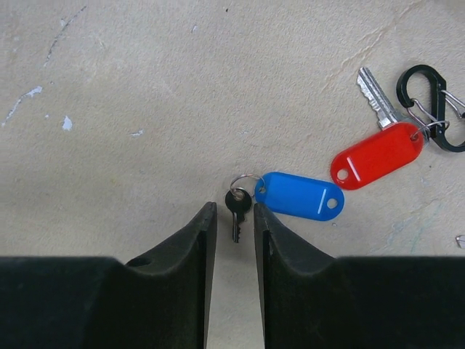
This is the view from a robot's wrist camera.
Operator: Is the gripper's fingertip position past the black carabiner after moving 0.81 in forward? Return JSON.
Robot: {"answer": false}
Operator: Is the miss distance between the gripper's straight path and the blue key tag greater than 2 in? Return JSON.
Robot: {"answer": false}
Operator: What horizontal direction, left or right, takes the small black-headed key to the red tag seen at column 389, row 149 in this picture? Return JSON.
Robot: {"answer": "right"}
